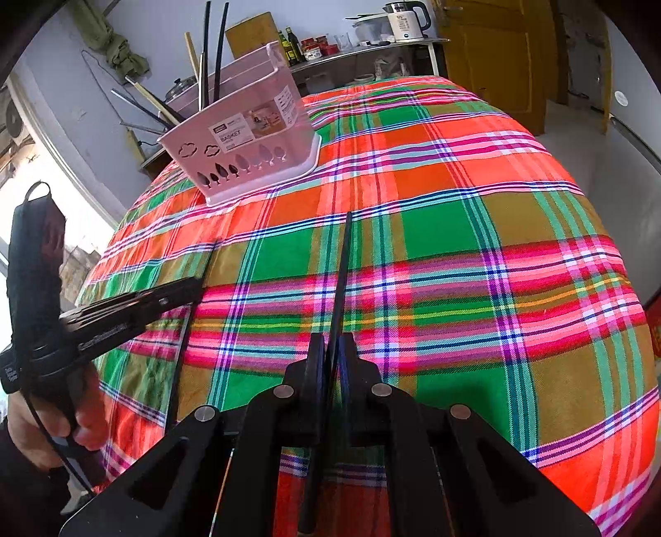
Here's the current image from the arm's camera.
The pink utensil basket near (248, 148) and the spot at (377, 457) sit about 0.263 m from each other.
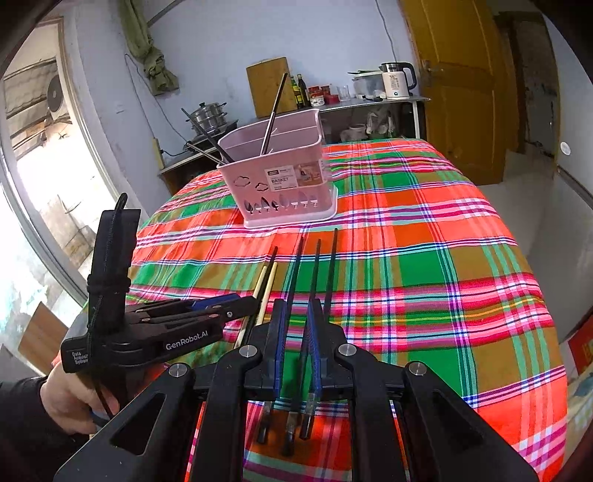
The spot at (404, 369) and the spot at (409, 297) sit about 0.138 m from each other.
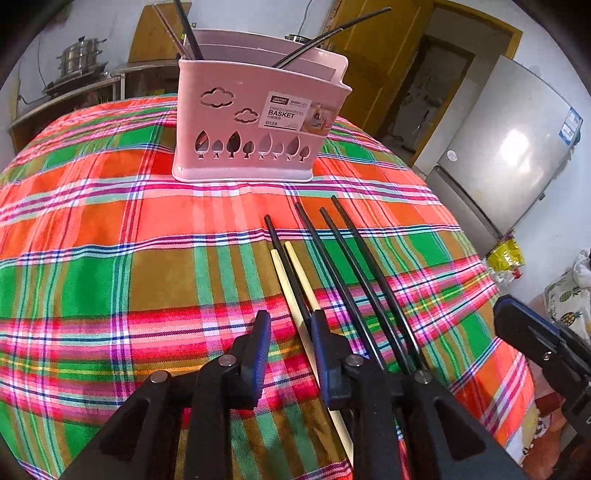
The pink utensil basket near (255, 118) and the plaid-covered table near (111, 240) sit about 0.145 m from each other.
